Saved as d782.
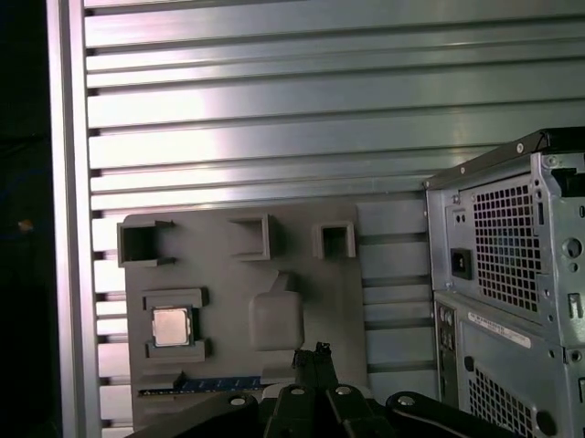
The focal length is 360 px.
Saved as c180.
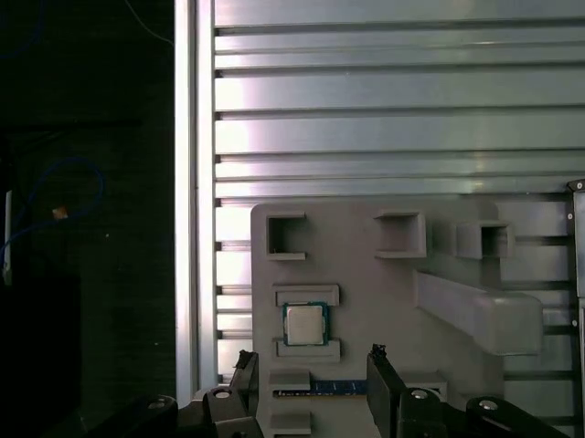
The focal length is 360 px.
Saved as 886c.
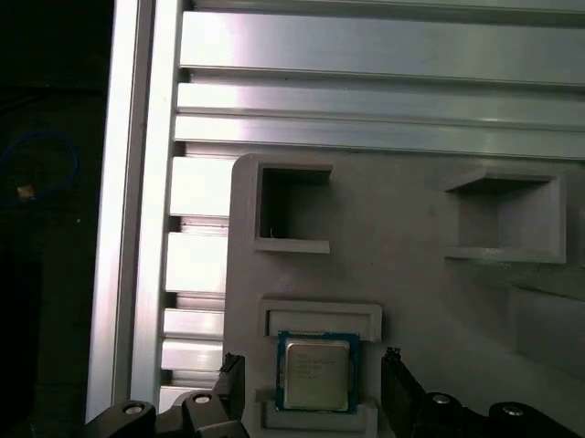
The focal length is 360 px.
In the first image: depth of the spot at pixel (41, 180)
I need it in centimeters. 122.1 centimeters
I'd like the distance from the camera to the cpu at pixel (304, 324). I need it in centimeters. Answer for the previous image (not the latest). 30.5 centimeters
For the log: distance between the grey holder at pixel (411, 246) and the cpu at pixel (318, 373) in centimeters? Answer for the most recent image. 7.6 centimeters
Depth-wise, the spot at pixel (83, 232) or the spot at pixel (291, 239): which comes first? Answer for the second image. The spot at pixel (291, 239)
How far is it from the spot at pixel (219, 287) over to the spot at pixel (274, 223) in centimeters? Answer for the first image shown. 7.8 centimeters
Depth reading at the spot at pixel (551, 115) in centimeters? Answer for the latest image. 19.0 centimeters
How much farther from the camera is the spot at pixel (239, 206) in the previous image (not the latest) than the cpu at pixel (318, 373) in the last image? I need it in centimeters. 16.9 centimeters
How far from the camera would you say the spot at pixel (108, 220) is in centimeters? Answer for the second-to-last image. 120.0 centimeters
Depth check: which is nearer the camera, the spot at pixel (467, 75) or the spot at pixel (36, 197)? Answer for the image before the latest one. The spot at pixel (467, 75)
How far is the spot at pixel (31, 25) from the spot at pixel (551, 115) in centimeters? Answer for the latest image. 137.4 centimeters
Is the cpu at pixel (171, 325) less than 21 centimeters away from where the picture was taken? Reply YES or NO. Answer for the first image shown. NO
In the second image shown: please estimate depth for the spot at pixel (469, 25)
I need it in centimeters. 33.1 centimeters
